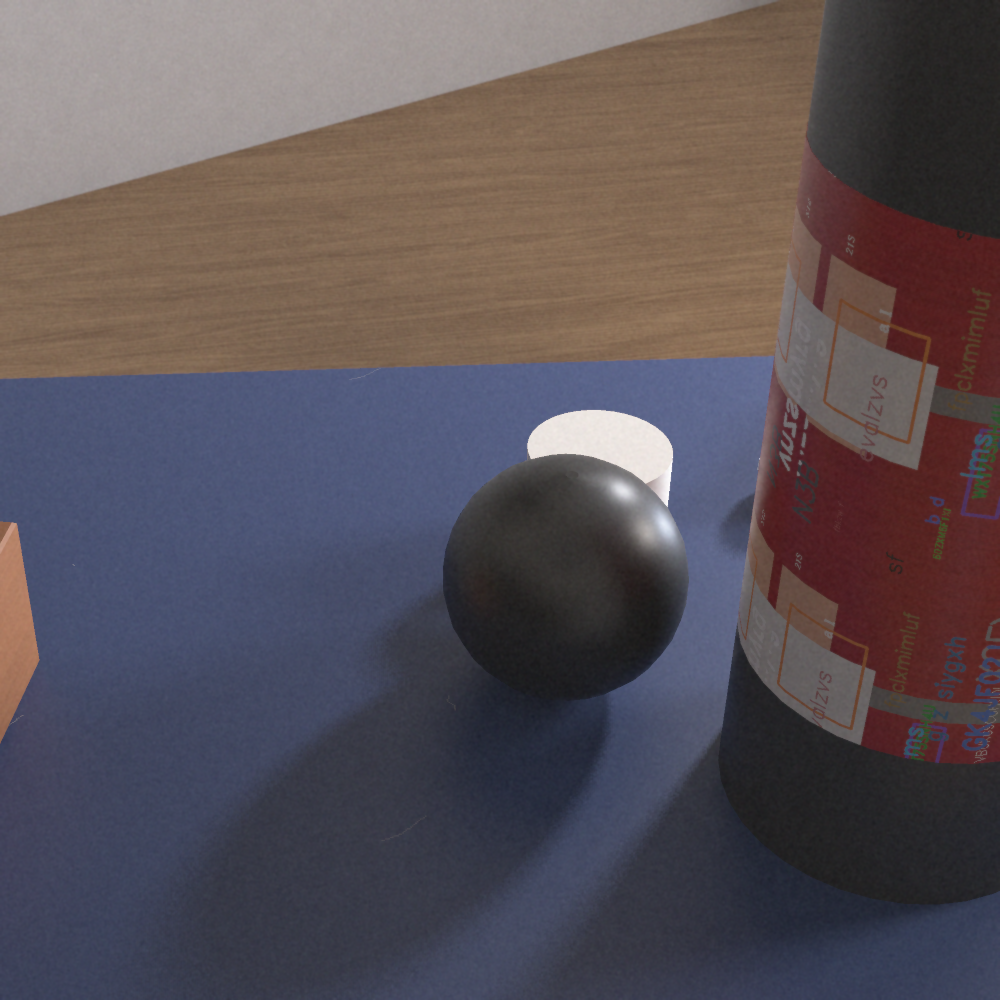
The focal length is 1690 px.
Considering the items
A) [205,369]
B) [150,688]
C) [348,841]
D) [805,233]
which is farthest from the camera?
[205,369]

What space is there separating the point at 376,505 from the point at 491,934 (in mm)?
152

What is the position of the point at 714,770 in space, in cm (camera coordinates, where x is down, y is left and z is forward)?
(6.1, -4.8, 38.0)

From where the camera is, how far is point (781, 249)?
3.778 m

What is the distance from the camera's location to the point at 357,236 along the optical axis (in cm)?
376.8

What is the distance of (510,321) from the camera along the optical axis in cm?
346.9

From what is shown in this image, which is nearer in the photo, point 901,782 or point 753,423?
point 901,782

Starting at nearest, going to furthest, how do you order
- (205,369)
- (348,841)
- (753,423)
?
(348,841) → (753,423) → (205,369)

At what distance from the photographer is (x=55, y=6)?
365.1 cm

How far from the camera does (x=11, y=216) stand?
3798mm

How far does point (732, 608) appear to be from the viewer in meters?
0.429

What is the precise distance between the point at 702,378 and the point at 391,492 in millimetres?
114

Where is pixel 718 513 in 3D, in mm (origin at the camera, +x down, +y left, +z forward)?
(4, -60, 463)

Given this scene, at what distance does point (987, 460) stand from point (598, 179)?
3850 millimetres

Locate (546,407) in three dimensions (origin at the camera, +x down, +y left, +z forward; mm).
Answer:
(-28, -14, 506)

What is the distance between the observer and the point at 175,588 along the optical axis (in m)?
0.429

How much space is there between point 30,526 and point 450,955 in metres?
0.182

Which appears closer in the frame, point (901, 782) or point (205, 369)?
point (901, 782)

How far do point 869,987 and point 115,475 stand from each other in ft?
0.814

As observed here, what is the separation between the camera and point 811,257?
0.971ft

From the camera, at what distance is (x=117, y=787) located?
0.370 m

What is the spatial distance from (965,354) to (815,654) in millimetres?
74
